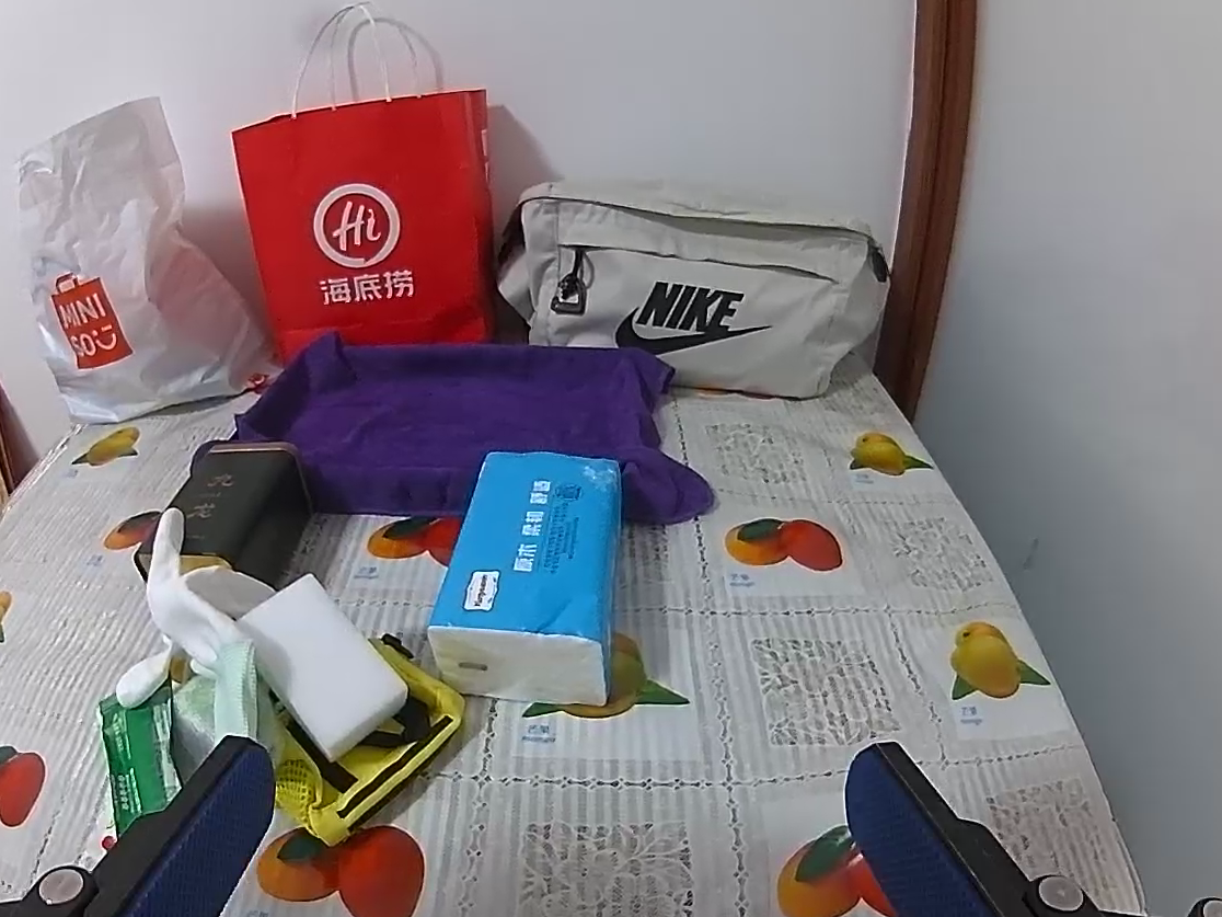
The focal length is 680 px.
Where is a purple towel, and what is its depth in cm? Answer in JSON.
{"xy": [392, 431], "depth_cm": 55.9}
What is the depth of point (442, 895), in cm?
27.4
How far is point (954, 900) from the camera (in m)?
0.069
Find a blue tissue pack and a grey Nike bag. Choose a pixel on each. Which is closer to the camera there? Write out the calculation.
Blue tissue pack: at (526, 598), depth ≈ 33.6 cm
Grey Nike bag: at (751, 297), depth ≈ 56.3 cm
Compare the depths: 33.6 < 56.3
Answer: blue tissue pack
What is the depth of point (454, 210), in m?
0.561
